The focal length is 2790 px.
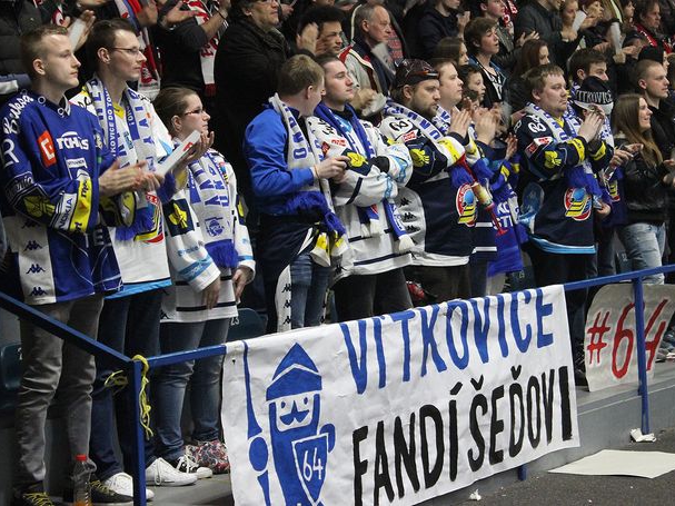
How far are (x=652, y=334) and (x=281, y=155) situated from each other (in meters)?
3.64

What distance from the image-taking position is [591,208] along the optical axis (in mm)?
18884

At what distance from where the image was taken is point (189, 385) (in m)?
14.1

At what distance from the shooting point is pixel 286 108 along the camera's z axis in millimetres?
14944

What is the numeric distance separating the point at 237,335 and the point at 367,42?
422 centimetres

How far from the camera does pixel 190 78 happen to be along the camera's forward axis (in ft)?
56.8

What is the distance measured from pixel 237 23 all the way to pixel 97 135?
15.5 ft

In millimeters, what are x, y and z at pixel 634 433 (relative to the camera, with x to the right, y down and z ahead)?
(1777, 1078, 16729)

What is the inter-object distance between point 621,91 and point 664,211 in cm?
463

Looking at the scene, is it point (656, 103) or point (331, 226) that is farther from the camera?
point (656, 103)

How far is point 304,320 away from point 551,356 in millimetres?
1344

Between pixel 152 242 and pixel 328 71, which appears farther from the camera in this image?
pixel 328 71

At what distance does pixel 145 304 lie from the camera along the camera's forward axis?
1271cm

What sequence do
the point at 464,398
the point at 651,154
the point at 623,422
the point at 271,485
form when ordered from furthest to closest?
1. the point at 651,154
2. the point at 623,422
3. the point at 464,398
4. the point at 271,485

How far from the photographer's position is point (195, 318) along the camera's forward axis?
13.5 meters

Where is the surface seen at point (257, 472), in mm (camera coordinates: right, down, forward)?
(-313, 857, 10920)

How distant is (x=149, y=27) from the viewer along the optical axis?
16869mm

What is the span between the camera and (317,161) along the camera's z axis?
14.9 metres

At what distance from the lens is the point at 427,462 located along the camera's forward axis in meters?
12.9

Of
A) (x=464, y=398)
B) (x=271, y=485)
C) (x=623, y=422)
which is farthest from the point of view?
(x=623, y=422)

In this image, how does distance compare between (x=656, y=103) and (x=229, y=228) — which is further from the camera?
(x=656, y=103)

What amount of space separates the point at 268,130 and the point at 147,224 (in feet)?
7.38

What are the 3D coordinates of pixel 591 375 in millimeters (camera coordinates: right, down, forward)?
(1513, 730, 16680)
